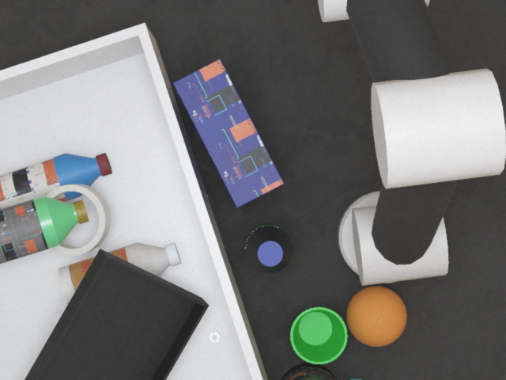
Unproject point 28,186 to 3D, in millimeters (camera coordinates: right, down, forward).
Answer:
(-297, -5, 1614)

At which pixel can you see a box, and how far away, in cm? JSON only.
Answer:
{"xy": [228, 133], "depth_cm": 144.9}

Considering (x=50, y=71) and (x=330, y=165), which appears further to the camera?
(x=330, y=165)

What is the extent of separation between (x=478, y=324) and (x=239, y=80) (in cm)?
47.1

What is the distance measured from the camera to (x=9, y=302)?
1.676 metres

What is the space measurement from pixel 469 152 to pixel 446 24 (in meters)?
0.665

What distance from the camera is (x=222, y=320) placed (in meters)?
1.676

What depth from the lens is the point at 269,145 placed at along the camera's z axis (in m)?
1.679

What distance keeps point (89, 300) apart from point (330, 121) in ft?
1.369

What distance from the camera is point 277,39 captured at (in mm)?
1680

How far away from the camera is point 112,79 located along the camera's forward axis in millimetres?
1676

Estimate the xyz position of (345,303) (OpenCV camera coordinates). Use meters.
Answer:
(0.127, 0.157, 1.679)

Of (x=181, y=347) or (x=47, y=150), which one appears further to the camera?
(x=47, y=150)

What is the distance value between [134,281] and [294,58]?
0.386m

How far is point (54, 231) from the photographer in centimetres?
153.8

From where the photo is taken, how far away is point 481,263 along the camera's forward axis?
1679 millimetres

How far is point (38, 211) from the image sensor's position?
153.7 cm

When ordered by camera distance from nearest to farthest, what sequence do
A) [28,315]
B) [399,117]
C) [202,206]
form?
[399,117] → [202,206] → [28,315]
